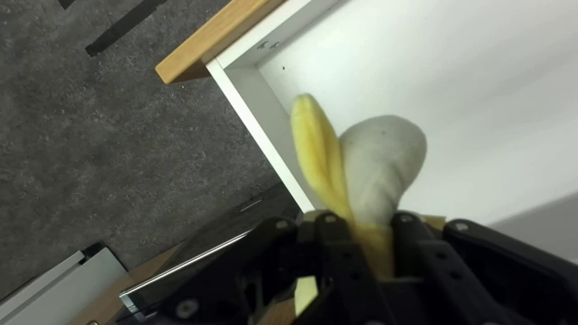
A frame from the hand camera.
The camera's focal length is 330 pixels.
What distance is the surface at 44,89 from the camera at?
The depth of the surface at 44,89 is 1.34 m.
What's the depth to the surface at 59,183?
The camera is separated from the surface at 59,183 by 1.49 m.
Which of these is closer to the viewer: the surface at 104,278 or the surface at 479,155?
Of the surface at 104,278 and the surface at 479,155, the camera is closer to the surface at 479,155.
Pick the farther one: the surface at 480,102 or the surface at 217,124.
Of the two, the surface at 480,102 and the surface at 217,124, the farther is the surface at 217,124.
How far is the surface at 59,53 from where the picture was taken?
From the lens, the surface at 59,53 is about 1.28 m away.
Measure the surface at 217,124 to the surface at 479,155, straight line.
The surface at 479,155 lies at a distance from the surface at 217,124 of about 0.99 m.
